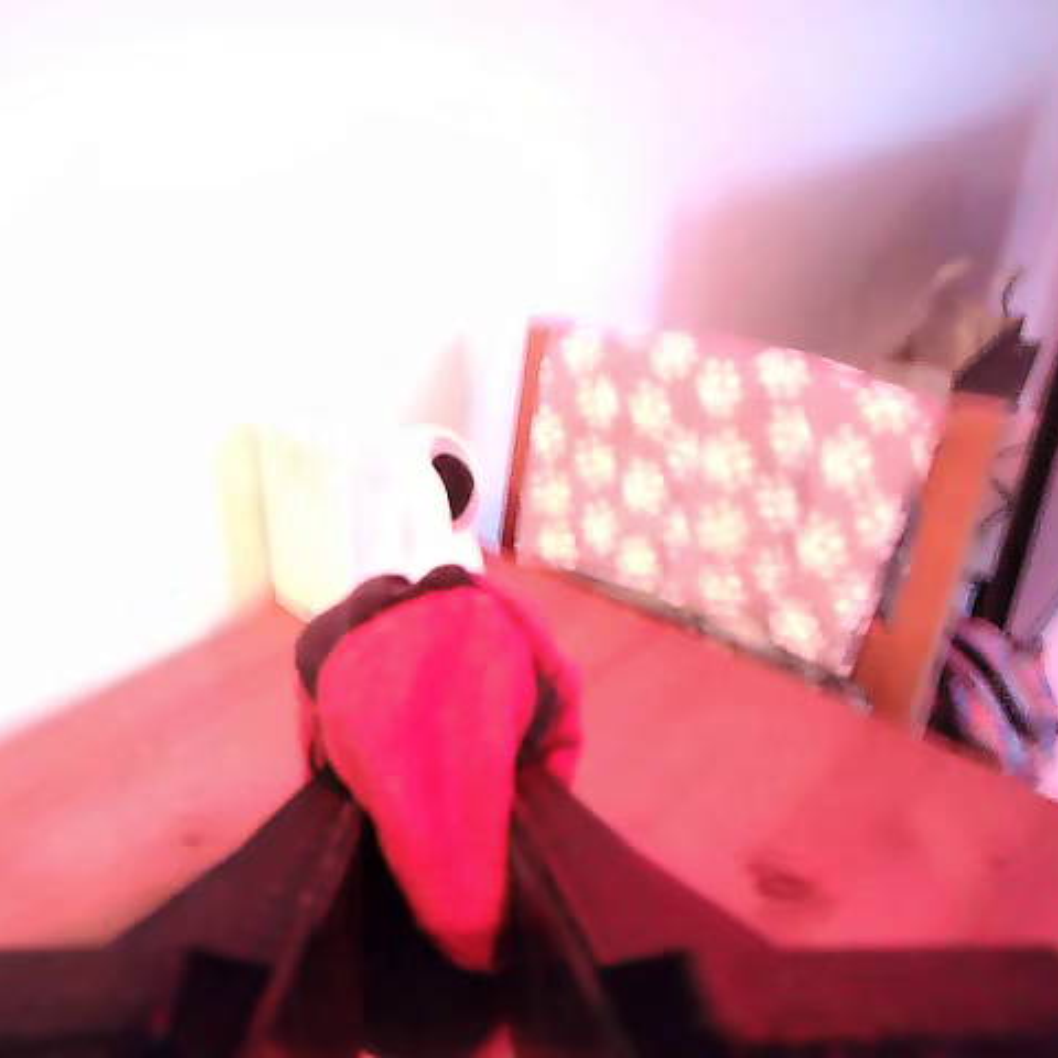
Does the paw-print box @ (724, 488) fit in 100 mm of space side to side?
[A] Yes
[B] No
B
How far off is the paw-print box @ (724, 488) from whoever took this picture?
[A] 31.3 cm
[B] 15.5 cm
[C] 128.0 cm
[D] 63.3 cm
D
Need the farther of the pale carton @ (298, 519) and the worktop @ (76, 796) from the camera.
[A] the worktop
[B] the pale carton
B
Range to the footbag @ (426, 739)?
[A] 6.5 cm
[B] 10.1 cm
B
